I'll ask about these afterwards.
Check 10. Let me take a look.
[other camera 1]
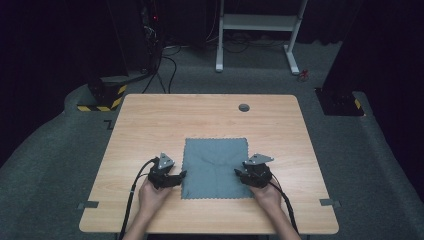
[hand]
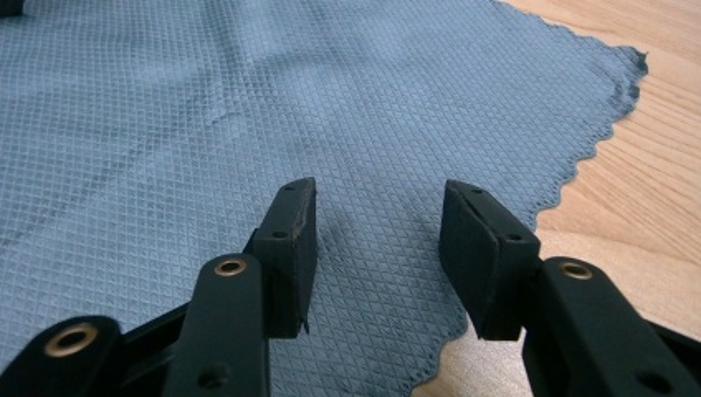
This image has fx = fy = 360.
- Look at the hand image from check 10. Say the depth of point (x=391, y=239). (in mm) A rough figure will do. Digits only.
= 112
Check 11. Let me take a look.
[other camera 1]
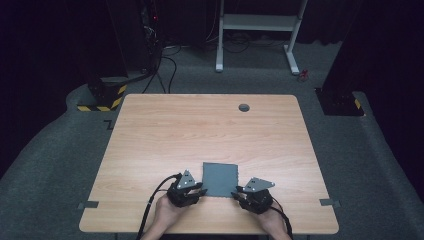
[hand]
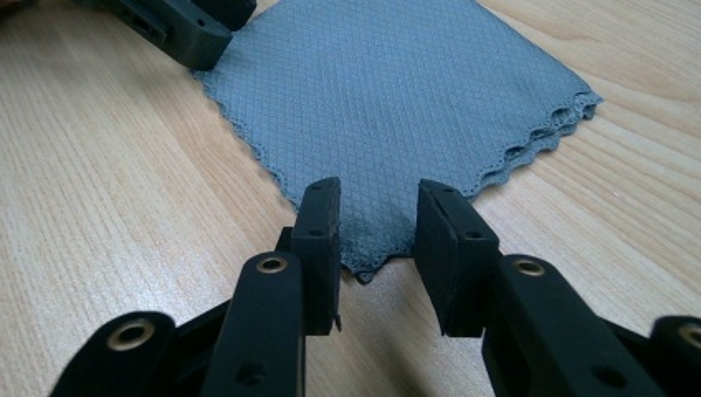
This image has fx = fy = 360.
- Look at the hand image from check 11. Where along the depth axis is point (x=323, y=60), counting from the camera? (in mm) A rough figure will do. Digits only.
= 150
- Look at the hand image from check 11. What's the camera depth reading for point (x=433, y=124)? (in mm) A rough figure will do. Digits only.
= 126
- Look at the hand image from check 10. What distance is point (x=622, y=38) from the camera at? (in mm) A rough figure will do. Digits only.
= 163
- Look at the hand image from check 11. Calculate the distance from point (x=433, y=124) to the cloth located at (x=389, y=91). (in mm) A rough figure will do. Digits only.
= 23
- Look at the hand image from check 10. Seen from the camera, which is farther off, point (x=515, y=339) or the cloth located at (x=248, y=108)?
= cloth located at (x=248, y=108)
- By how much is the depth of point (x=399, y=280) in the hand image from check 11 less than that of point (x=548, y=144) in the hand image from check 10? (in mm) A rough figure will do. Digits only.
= 25
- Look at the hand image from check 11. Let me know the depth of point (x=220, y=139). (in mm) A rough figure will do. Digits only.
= 135
